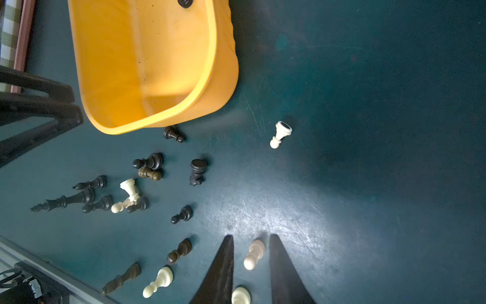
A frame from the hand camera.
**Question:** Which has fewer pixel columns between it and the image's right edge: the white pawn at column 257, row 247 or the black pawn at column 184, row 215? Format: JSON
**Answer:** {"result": "the white pawn"}

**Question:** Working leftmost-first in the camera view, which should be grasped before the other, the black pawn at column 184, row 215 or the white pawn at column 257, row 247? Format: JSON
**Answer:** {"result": "the black pawn"}

